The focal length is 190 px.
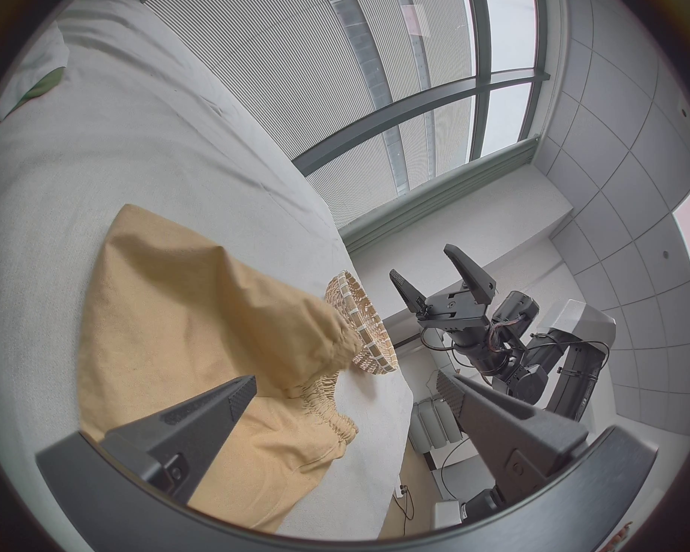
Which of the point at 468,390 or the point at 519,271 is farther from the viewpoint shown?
the point at 519,271

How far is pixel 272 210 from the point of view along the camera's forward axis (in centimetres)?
44.4

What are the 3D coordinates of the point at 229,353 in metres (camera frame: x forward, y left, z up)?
(0.142, 0.098, -0.065)

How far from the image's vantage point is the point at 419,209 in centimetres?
178.9

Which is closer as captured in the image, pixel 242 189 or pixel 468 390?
pixel 468 390

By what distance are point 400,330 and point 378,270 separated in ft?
2.555

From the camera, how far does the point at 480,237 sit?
1.705 m

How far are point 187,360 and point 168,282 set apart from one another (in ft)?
0.193

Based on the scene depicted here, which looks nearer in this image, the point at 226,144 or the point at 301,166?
the point at 226,144

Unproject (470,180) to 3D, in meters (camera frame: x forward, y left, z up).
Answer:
(1.660, -1.280, 0.981)

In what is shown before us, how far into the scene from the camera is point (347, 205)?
1.583 m

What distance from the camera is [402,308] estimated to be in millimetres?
1816

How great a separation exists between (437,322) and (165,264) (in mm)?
285

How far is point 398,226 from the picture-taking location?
6.148 ft

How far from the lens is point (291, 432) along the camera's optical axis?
0.139 meters

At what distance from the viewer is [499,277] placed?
1820 millimetres

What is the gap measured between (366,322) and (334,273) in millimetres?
200

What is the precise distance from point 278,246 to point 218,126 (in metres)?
0.346

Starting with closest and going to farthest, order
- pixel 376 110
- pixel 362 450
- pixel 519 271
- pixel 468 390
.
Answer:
pixel 468 390 → pixel 362 450 → pixel 376 110 → pixel 519 271

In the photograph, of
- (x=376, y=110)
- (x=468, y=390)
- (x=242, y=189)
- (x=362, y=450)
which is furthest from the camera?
(x=376, y=110)

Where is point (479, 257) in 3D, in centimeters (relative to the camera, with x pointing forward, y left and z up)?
(167.2, -131.8, 18.6)

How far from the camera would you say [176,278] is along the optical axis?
0.388ft

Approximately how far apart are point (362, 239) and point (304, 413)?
5.862 ft
